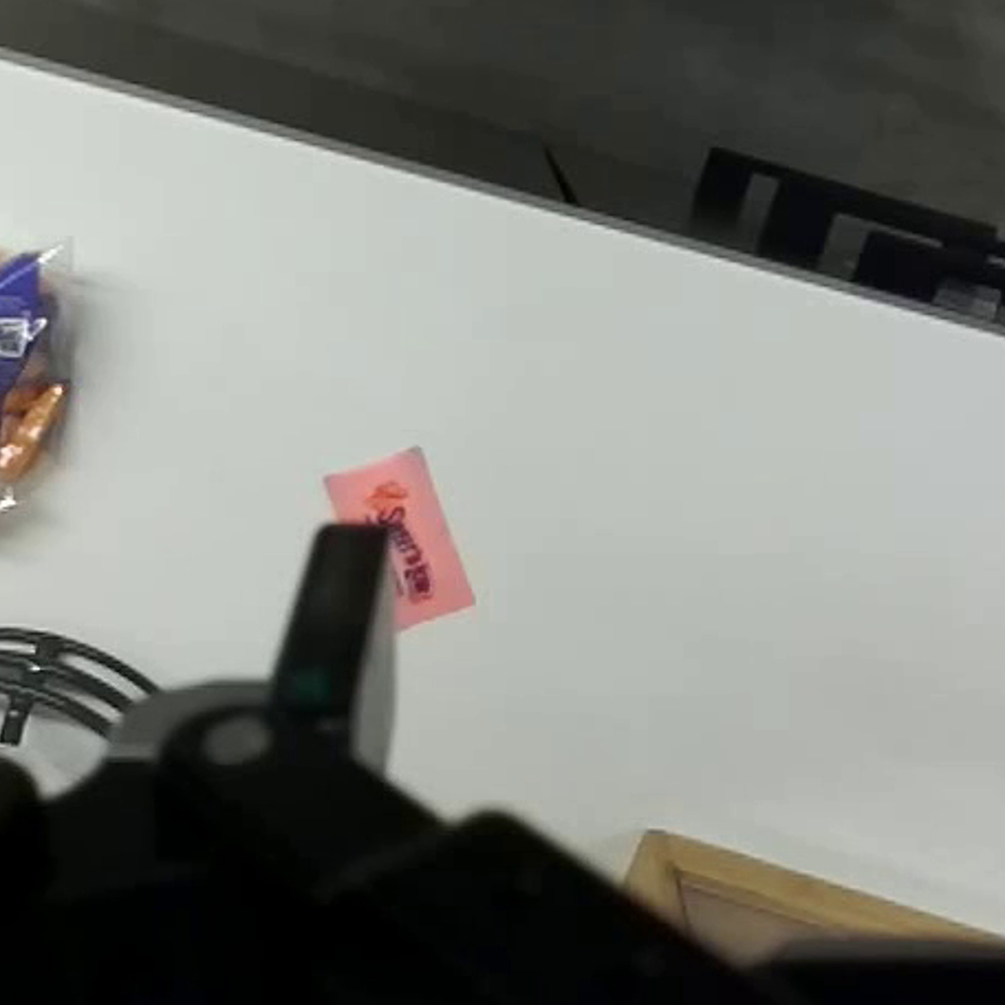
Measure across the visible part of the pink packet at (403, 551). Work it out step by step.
True span ≈ 6.0 cm
Edges: (372, 467), (428, 620)
Span in pixels = √((428 − 372)² + (620 − 467)²) = 163 px
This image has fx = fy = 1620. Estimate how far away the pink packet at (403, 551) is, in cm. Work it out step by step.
Depth = focal length × true span ÷ span in pixels = 1620 × 6.0 ÷ 163 = 59.6 cm
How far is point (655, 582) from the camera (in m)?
0.582
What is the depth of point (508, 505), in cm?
57.5
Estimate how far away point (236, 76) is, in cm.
137.5
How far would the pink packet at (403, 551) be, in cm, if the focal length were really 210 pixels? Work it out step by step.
Depth = focal length × true span ÷ span in pixels = 210 × 6.0 ÷ 163 = 7.7 cm
